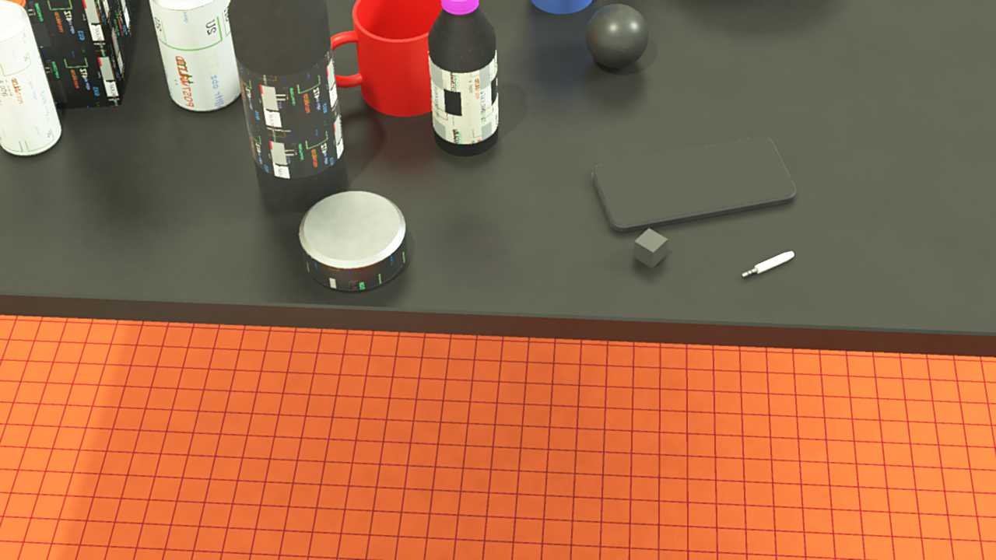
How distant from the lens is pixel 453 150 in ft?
4.615

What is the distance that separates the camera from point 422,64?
1406mm

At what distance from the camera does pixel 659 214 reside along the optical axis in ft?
4.419

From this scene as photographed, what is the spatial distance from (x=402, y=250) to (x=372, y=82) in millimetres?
193

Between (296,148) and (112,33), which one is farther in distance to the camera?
(112,33)

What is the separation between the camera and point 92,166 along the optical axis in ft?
4.626

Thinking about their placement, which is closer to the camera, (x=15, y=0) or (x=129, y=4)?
(x=129, y=4)

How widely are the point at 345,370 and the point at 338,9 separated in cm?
66.9

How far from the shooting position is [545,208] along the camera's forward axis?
136.6cm

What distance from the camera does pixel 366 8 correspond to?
1.434 m

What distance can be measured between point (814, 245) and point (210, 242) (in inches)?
19.46

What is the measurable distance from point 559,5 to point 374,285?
376mm

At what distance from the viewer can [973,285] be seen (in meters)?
1.300

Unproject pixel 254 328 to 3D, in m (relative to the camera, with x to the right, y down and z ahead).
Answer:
(-0.321, 0.064, 2.151)

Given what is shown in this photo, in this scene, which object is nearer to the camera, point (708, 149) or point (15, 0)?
point (708, 149)

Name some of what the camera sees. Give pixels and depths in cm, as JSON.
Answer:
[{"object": "can", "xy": [353, 240], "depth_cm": 129.7}, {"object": "block", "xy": [650, 248], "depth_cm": 130.7}]

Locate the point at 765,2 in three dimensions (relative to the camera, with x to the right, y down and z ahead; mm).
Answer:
(252, -261, 1540)

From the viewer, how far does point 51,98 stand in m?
1.409
